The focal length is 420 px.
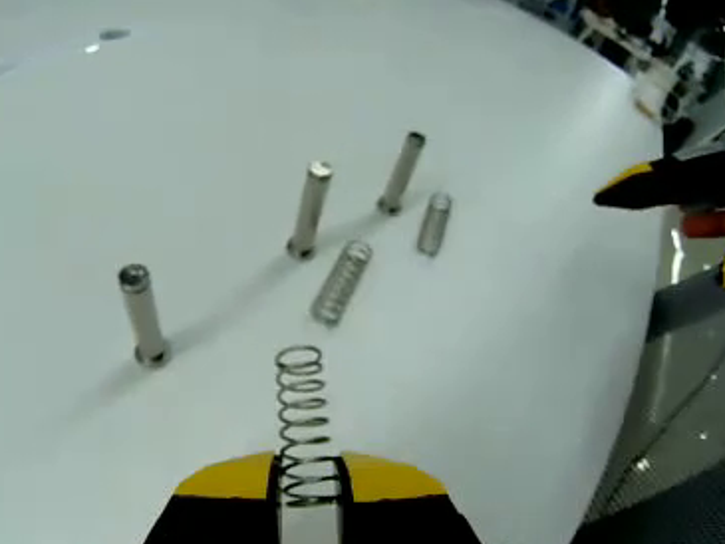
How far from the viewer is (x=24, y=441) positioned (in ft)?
0.408

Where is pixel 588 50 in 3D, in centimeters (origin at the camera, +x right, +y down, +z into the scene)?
(89.4, -81.1, 127.4)

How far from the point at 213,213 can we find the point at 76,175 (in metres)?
0.101

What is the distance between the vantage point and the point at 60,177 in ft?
0.714

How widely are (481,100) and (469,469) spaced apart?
430mm

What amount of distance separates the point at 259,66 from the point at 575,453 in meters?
0.418

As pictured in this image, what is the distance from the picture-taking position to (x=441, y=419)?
194 mm

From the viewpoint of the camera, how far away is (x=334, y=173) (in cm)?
29.1

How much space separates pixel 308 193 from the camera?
200 millimetres

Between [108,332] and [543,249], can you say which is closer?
[108,332]

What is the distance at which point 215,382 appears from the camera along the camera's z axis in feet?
0.569

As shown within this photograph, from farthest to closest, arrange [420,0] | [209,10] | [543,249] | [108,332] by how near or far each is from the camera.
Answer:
[420,0] > [209,10] > [543,249] > [108,332]

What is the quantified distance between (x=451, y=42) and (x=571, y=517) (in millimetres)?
683

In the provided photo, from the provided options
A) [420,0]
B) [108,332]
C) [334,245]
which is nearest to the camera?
[108,332]

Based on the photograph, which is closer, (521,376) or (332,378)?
(332,378)

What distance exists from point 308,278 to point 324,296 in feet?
0.061

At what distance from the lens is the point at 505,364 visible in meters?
0.227

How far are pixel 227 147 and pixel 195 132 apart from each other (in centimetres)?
3.2

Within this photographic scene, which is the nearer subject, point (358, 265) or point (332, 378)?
point (332, 378)

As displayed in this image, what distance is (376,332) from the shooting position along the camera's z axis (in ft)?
0.709

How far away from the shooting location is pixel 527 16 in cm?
129.5

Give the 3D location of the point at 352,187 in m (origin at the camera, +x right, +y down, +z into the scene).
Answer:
(-0.006, -0.058, 0.286)

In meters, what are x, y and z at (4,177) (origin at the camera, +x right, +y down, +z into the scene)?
(-0.237, -0.063, 0.203)
